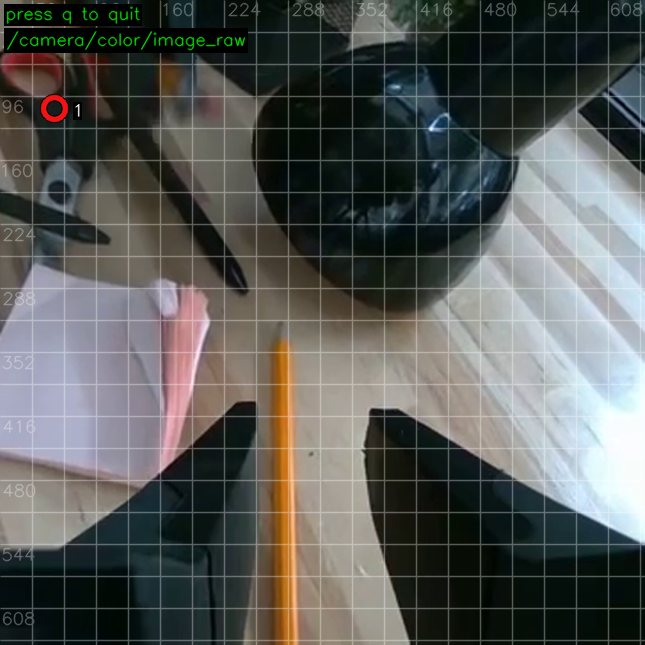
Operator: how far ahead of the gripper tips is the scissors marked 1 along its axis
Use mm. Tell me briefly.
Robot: 214 mm or so.
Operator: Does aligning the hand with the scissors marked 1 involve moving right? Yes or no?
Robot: no
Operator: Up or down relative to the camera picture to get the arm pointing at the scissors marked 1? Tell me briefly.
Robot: Head up to aim at the scissors marked 1.
